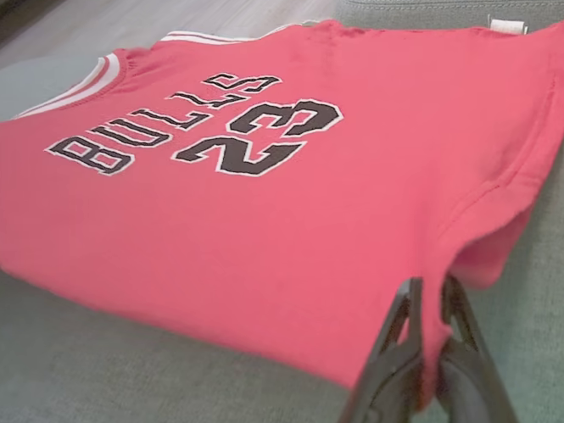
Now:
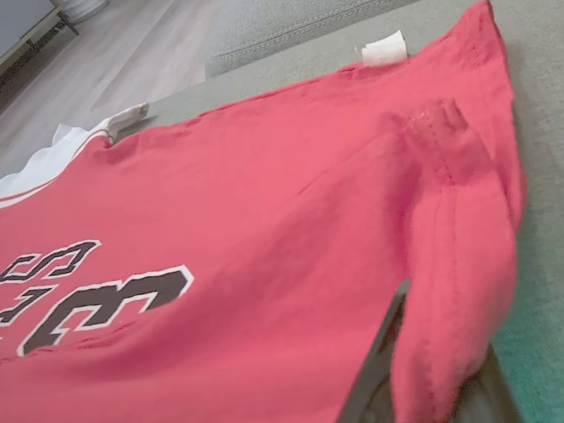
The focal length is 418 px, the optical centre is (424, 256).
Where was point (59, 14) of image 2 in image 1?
out of view
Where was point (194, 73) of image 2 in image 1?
out of view
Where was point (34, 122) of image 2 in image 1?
out of view
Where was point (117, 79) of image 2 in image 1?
out of view
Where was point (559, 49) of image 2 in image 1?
out of view
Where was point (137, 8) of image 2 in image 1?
out of view
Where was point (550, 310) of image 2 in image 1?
out of view
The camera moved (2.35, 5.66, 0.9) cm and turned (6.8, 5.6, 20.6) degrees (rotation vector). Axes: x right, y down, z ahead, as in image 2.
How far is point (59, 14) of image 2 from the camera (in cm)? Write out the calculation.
Same point in image 1: out of view, so can't triangulate
Depth by eye ≈ 226.7 cm
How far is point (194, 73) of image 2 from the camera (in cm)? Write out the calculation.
Same point in image 1: out of view, so can't triangulate
Depth by eye ≈ 140.1 cm
